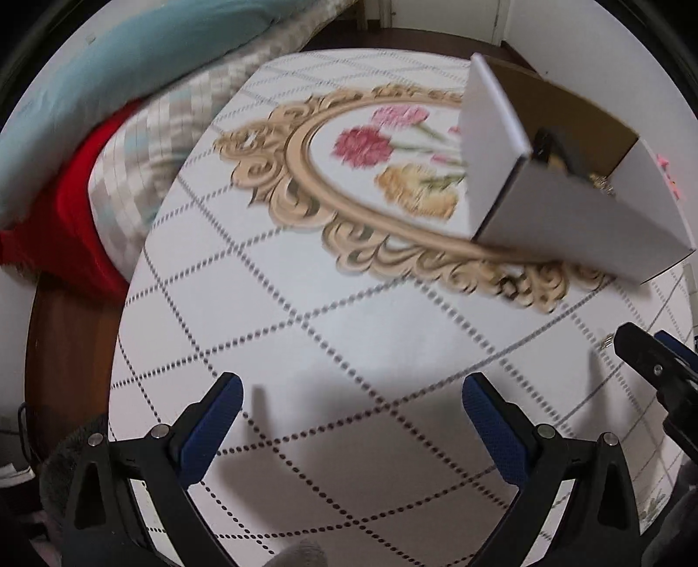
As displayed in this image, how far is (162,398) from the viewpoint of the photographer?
0.13 metres

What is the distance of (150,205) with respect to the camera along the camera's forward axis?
0.20m

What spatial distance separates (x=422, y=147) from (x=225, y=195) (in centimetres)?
14.8

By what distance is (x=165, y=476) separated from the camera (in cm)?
4.4

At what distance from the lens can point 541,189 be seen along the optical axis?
8.8 cm

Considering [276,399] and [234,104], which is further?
[234,104]

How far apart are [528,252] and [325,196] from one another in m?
0.13

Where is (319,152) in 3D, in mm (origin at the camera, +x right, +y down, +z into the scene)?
(-23, -105, 175)

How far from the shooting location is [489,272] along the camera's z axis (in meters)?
0.14

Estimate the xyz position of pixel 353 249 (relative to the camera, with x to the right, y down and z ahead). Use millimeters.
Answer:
(1, -26, 148)

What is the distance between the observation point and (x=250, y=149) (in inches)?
7.25

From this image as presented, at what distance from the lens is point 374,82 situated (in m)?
0.21

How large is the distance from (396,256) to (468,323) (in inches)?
2.11

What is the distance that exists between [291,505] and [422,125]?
27.4cm

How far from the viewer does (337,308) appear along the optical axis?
5.46 inches

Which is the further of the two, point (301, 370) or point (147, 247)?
point (147, 247)

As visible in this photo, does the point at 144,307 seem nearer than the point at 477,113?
No
